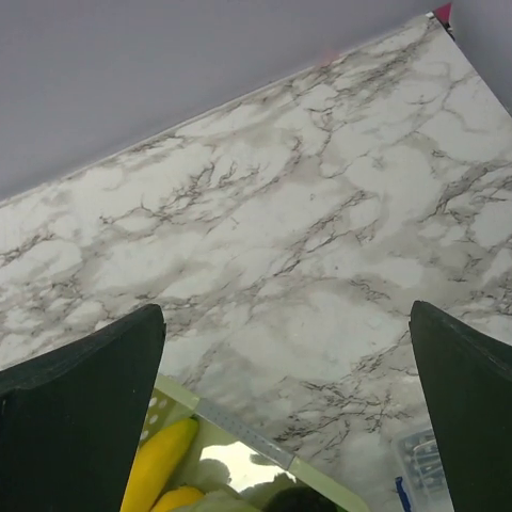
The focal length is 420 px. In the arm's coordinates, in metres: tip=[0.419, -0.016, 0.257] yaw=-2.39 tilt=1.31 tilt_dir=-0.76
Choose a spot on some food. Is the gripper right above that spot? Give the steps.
Food: at (165, 448)
Going straight down, the gripper lands at: (355, 394)
Offset right in the picture ≈ -0.153 m
Offset up in the picture ≈ -0.042 m
Picture right, in the arm's axes = (cos(yaw), sin(yaw)) = (cos(-2.39), sin(-2.39)) = (-0.731, -0.683)
Picture up, in the arm's axes = (-sin(yaw), cos(yaw)) = (0.683, -0.731)
Move = offset right * picture right + offset up * picture up = -0.153 * (-0.731, -0.683) + (-0.042) * (0.683, -0.731) = (0.083, 0.135) m
New position = tip + move = (0.419, -0.016) + (0.083, 0.135) = (0.502, 0.119) m
Length of the move = sqrt(0.083^2 + 0.135^2) = 0.158 m
Lined up (within 0.02 m)? 0.158 >= 0.02, so no
